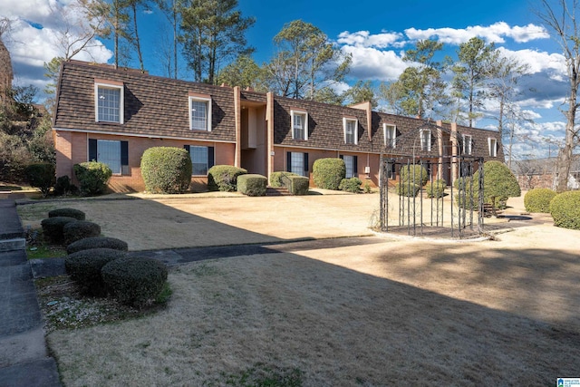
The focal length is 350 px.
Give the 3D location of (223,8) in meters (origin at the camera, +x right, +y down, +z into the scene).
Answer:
(-6.14, -17.05, 32.62)

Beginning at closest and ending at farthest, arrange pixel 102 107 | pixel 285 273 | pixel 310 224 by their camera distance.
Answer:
1. pixel 285 273
2. pixel 310 224
3. pixel 102 107

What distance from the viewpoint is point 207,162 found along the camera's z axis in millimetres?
20828

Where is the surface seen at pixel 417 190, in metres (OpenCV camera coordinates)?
(8.59, -0.18, 23.88)

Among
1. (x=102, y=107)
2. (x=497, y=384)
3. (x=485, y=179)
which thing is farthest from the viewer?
(x=102, y=107)

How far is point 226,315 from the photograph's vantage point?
3.94m

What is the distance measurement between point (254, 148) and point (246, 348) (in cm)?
2205

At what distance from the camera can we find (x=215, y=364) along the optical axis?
290cm

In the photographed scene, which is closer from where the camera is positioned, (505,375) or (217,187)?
(505,375)

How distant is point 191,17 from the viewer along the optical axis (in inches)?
1265

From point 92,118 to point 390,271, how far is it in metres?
16.8

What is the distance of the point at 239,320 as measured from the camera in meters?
3.82

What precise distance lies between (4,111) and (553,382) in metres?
33.2

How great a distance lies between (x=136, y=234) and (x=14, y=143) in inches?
764

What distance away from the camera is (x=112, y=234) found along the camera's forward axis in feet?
29.4

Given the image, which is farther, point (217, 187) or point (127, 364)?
point (217, 187)

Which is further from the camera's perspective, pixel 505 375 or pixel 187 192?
pixel 187 192

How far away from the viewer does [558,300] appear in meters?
4.75

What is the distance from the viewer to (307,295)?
4668 mm

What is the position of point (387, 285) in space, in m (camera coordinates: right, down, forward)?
(1.43, 1.36, 5.20)

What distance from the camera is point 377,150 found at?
27.4m

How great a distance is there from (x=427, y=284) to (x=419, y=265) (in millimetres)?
1273

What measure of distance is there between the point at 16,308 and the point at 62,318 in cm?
65
